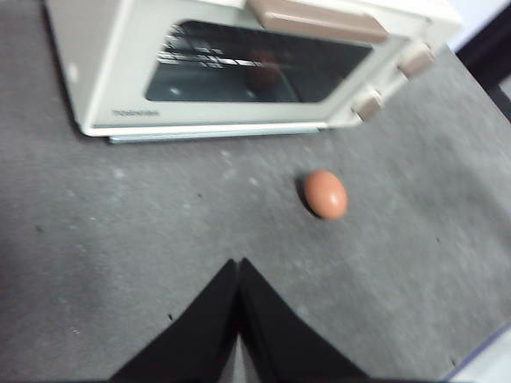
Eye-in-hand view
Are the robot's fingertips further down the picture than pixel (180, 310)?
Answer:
No.
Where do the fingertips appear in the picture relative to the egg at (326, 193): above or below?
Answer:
Below.
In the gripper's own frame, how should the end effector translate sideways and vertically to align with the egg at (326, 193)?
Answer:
Right 97mm and down 103mm.
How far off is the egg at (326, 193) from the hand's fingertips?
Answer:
332mm.
